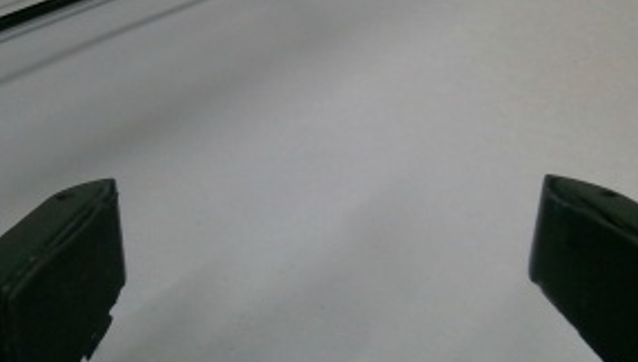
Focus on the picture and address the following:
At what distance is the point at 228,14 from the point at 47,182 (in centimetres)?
9.9

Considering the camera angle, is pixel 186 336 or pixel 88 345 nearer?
pixel 88 345

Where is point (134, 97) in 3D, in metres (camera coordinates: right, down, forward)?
(-0.063, -0.029, 0.160)

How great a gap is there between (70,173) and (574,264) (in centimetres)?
13.0

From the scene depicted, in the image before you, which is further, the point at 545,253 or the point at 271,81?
the point at 271,81

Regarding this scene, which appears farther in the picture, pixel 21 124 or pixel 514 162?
pixel 514 162

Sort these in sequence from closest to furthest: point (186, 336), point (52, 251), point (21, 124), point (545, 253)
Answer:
1. point (52, 251)
2. point (545, 253)
3. point (186, 336)
4. point (21, 124)

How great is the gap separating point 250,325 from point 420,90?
0.356 ft

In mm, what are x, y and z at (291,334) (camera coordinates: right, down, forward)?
(-7, 39, 123)

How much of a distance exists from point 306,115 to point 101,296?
0.103m

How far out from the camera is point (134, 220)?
134 mm

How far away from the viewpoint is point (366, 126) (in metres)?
0.169

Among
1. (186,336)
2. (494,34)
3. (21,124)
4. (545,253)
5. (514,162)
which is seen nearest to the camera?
(545,253)

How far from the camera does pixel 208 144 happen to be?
15.3 cm

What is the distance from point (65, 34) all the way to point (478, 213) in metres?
0.158

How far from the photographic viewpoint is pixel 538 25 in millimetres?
221

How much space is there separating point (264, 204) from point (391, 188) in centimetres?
4.1

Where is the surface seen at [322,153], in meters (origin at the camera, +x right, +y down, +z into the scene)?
(0.001, -0.009, 0.159)

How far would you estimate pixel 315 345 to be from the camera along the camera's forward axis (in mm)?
122

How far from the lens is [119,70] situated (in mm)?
166

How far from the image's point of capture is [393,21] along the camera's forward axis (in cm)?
20.7

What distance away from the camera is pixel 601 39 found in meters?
0.222

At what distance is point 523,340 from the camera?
0.133 m
